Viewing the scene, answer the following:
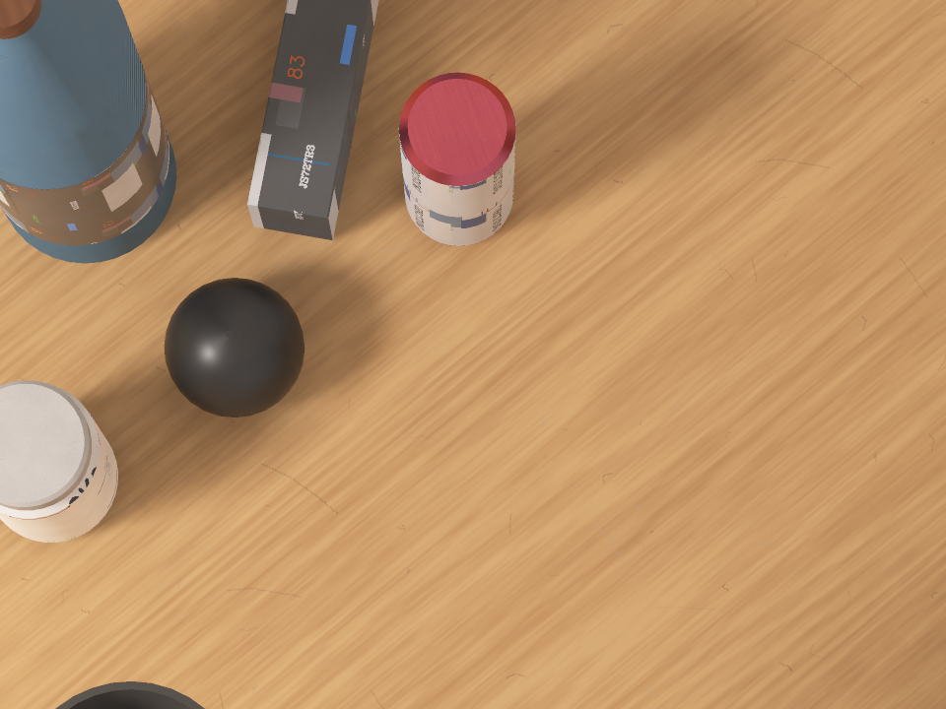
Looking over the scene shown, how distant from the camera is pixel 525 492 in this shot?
65.21 inches

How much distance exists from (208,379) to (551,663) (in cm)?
21.3

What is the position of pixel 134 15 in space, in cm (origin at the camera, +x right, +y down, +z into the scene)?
(-16.8, -16.8, 170.1)

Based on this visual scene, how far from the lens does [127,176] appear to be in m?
1.563

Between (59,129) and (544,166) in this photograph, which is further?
(544,166)

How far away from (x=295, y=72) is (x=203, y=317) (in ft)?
0.426

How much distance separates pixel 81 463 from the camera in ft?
5.082

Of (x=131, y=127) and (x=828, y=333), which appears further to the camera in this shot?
(x=828, y=333)

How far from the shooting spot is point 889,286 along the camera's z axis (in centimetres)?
167.5

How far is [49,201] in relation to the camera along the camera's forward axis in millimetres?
1548

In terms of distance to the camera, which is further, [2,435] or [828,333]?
[828,333]

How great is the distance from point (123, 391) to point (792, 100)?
0.358m

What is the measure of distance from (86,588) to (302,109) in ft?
0.826

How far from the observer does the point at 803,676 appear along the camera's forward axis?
1.640 metres

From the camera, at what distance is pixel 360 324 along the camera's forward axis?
1.672 m

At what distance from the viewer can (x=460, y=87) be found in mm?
1556

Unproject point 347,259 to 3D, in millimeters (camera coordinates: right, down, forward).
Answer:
(-61, -46, 1678)
